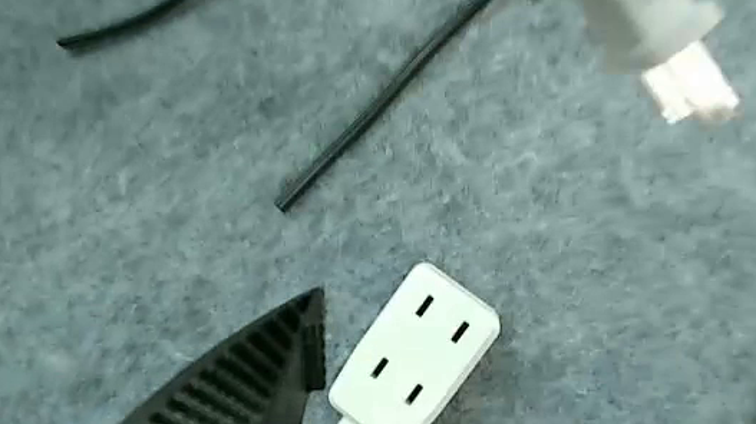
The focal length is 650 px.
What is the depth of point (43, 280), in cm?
21.4
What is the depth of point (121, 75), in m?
0.218
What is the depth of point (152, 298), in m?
0.208
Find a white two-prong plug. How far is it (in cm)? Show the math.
Position in the image: (435, 330)
Endpoints: (365, 336), (449, 397)
Size in pixels = √((449 - 365)² + (397 - 336)²) = 104 px
Actual size ≈ 2.8 cm
Distance = focal length · actual size / size in pixels = 650 · 2.8 / 104 = 17.5 cm
